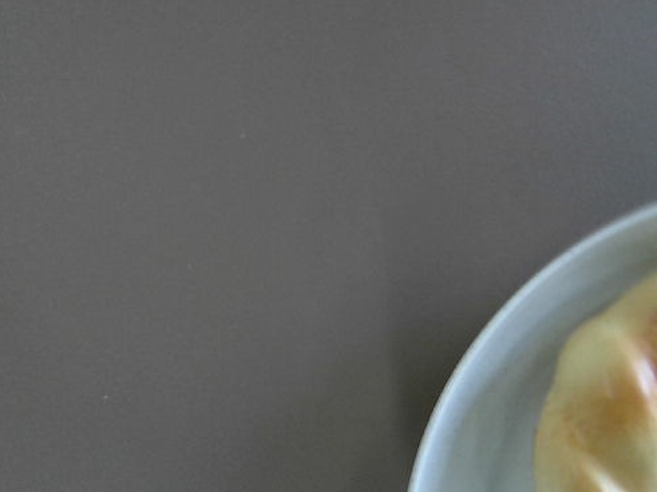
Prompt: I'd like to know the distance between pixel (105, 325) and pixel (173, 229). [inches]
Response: Around 1.3 inches

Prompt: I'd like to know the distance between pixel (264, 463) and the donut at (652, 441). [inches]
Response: Around 3.7 inches

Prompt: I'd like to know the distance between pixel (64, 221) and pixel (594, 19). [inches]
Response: Around 6.3 inches

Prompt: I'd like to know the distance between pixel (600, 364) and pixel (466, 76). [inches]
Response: Around 3.4 inches

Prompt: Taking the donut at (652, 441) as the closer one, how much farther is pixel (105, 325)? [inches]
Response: Around 1.6 inches

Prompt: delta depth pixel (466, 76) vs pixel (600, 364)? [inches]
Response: Around 1.6 inches

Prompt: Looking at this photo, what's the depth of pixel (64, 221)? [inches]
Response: Around 6.9 inches

